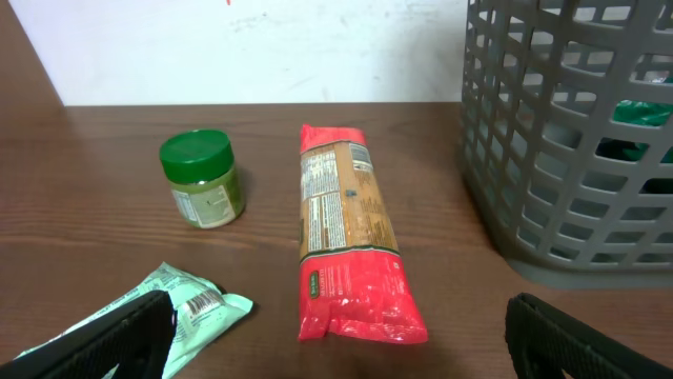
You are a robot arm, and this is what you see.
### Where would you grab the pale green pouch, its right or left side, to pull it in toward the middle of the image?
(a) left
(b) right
(b) right

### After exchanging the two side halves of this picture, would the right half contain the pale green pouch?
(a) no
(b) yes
(b) yes

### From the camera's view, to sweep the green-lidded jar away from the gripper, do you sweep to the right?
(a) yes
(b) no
(b) no

